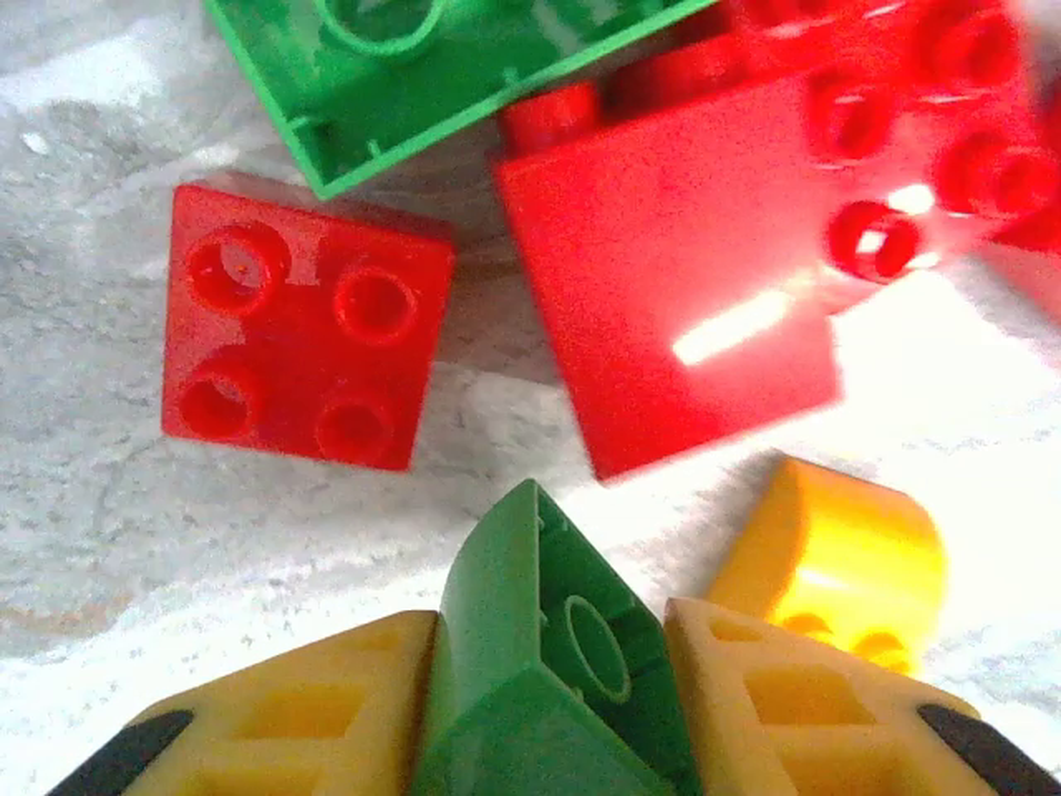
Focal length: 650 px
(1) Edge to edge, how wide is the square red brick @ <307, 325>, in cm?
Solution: 3
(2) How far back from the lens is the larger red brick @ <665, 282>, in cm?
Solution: 7
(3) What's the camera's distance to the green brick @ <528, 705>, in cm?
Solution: 6
